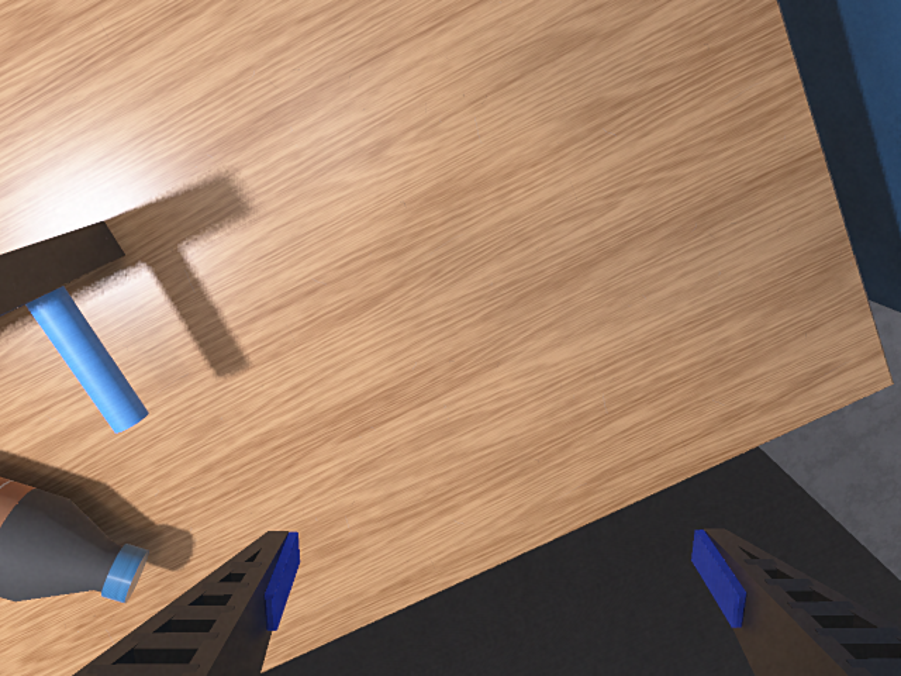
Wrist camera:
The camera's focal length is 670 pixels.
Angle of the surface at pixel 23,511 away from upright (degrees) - 19°
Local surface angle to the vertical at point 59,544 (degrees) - 34°
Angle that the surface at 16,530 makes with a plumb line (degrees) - 39°
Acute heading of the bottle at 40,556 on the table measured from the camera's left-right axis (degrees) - 23°
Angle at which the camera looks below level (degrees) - 72°
